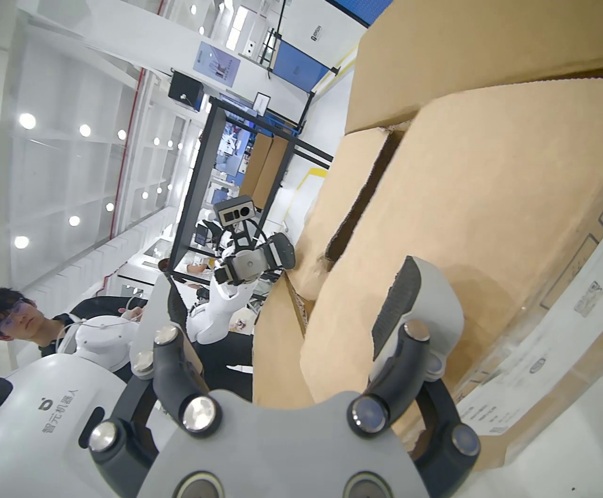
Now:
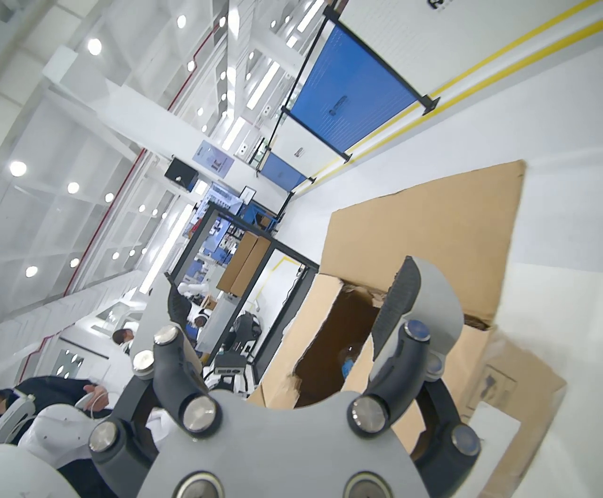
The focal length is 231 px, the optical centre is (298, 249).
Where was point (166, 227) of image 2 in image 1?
[184, 158]
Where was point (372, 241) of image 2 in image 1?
[414, 44]
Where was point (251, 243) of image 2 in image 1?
[266, 145]
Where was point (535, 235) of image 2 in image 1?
out of view
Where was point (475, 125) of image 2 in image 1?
out of view
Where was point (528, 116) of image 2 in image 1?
out of view
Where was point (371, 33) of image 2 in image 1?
out of view
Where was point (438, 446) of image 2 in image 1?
on the gripper
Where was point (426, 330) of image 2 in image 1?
on the gripper
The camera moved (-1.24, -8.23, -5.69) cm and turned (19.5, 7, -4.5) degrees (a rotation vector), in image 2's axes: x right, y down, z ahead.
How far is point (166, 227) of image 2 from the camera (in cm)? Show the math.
In image 1: (184, 158)
Lens distortion: small
With the camera's turn undone = (184, 158) rotated by (-19.5, -7, 4.5) degrees = (162, 228)
Parallax in x = 162 - 166 = -4 px, too small to triangulate
Depth ≈ 577.6 cm
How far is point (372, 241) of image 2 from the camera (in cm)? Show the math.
In image 1: (414, 44)
Lens distortion: too large to triangulate
Depth ≈ 28.6 cm
